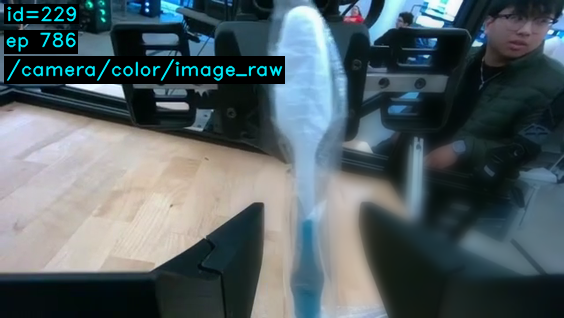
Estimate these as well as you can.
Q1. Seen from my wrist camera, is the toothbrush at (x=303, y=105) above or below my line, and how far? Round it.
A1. 4 cm up

